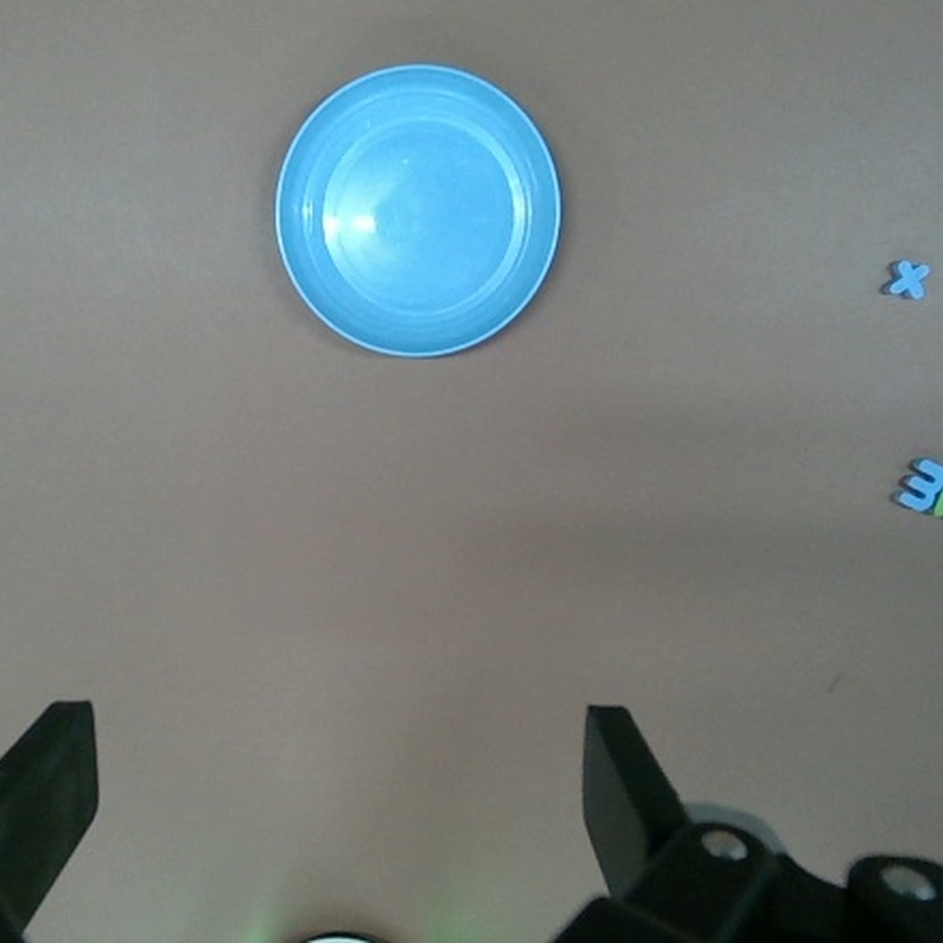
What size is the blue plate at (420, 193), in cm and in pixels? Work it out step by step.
Physical size ≈ 19.9 cm
Opposite edges: (418, 67), (418, 356)
Apparent size = 356 - 67 = 289 px
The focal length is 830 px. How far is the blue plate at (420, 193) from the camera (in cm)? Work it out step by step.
Depth = focal length * physical size / apparent size = 830 * 19.9 / 289 = 57.2 cm
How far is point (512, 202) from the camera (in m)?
0.591
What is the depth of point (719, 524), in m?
0.632
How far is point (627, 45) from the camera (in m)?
0.579
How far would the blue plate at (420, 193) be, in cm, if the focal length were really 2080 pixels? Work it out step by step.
Depth = focal length * physical size / apparent size = 2080 * 19.9 / 289 = 143.2 cm
